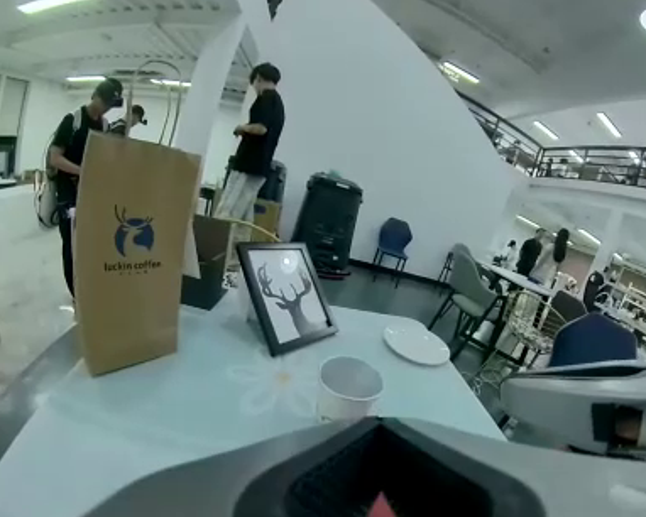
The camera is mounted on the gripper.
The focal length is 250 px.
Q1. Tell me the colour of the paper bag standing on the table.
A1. The paper bag is brown.

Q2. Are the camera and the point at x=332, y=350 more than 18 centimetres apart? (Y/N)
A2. Y

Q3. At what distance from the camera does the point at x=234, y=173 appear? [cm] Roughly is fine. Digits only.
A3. 194

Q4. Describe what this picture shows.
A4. A table holding a paper bag, a framed picture, a cup and a plate stands in a large white-walled room with chairs and several people in the background.

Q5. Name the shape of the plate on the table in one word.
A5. Round

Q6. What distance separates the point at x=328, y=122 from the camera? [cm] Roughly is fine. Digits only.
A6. 291

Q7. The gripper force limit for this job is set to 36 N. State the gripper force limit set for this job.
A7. The gripper force limit is 36 N.

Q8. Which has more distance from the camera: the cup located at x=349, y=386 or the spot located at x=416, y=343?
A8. spot located at x=416, y=343

